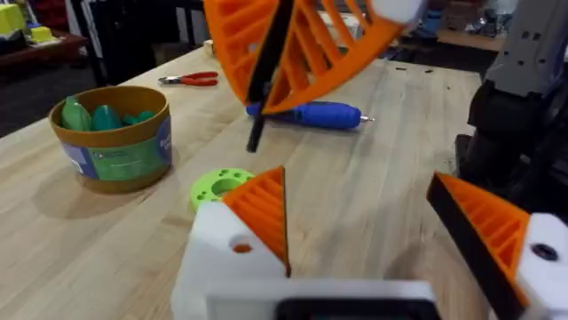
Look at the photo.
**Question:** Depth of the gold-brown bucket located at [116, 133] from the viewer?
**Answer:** 36.7 cm.

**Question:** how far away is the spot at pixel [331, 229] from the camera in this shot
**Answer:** 38.5 cm.

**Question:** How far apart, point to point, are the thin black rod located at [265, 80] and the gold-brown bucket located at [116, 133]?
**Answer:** 29.9 cm.

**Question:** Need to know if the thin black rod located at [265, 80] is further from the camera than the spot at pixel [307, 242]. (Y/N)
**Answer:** N.

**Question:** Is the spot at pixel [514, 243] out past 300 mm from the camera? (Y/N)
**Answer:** N.

